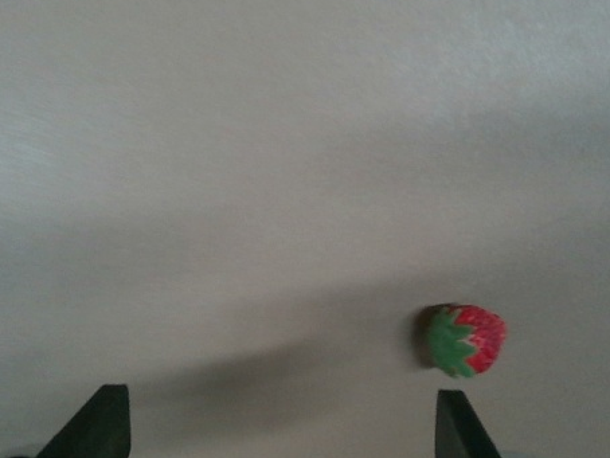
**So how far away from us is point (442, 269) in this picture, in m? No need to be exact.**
0.24m.

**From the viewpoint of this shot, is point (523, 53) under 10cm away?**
No.

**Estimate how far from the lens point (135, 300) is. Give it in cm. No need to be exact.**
23cm.

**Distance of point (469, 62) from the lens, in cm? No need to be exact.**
22cm.

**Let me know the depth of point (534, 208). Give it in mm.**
235mm.

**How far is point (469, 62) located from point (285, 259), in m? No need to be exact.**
0.12m.

